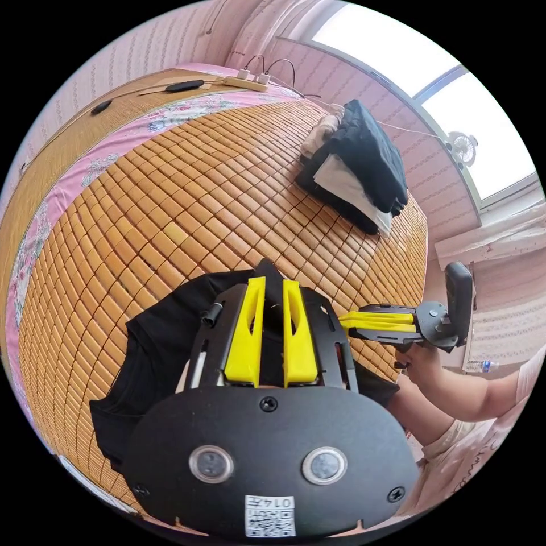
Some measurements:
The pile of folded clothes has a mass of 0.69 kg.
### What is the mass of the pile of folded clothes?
The pile of folded clothes has a mass of 0.69 kg.

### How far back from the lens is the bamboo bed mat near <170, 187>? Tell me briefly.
Looks like 8.6 inches.

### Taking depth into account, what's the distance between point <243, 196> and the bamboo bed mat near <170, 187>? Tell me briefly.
Roughly 5.2 inches in a straight line.

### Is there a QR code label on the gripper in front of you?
Yes, there is a label with a QR code on the gripper.

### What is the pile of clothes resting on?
The bamboo mat

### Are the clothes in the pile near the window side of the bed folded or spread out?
The clothes in that pile are folded.

